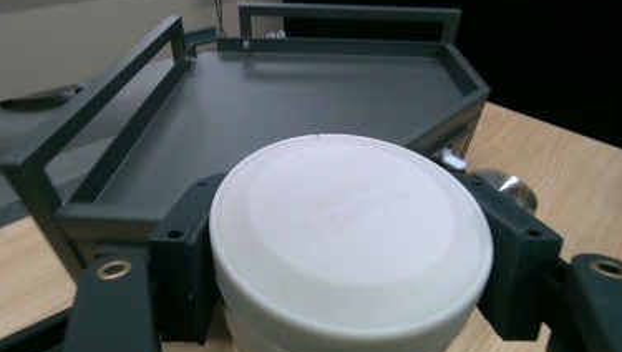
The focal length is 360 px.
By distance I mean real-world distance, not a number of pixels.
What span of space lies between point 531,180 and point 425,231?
0.468 m

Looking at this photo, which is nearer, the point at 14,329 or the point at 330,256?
the point at 330,256

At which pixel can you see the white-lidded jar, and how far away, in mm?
(350, 233), 71 mm

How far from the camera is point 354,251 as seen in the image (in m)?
0.068

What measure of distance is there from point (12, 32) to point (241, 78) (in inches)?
55.42

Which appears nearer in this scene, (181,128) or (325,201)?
(325,201)

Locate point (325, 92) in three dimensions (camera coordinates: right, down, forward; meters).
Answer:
(0.014, -0.080, 0.346)

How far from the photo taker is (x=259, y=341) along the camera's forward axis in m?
0.065

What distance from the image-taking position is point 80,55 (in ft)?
4.630

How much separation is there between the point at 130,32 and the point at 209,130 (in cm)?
146.3

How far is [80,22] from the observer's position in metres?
1.349

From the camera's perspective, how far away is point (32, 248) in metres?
0.347

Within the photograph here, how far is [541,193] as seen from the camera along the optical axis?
44.5cm

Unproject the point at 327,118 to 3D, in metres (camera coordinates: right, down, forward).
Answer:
(0.014, -0.049, 0.311)

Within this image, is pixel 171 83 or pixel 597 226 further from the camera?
pixel 597 226

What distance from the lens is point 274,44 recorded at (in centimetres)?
41.3

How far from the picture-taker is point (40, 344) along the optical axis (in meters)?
0.059
